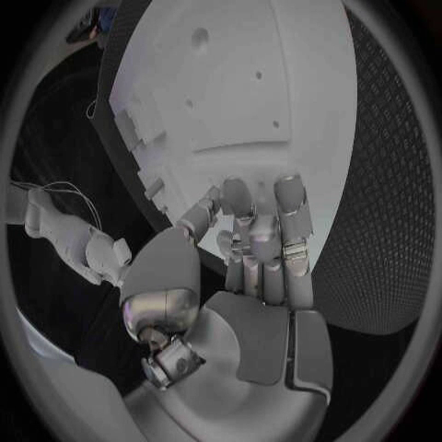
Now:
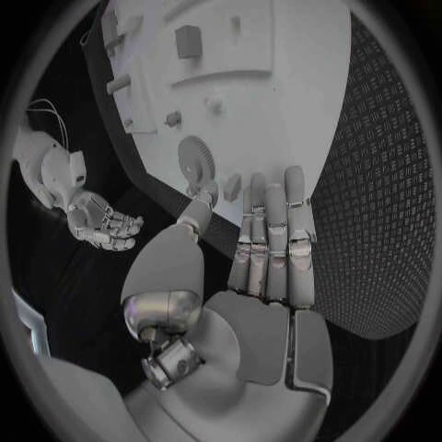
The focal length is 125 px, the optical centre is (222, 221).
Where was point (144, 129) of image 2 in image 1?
[180, 216]
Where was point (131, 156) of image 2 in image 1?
[159, 219]
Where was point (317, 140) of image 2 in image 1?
[316, 242]
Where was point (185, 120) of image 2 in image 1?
[221, 221]
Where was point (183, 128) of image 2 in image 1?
[220, 225]
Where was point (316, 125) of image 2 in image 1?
[315, 236]
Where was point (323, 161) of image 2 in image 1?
[320, 251]
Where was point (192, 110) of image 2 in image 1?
[228, 218]
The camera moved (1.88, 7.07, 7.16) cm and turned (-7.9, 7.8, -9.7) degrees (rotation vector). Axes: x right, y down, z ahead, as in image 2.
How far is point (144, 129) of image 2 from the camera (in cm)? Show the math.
Same point in image 1: (180, 216)
Lens distortion: too large to triangulate
Depth by eye ≈ 17.8 cm
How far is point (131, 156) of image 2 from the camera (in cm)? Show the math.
Same point in image 1: (159, 219)
Lens distortion: too large to triangulate
Depth by eye ≈ 35.0 cm
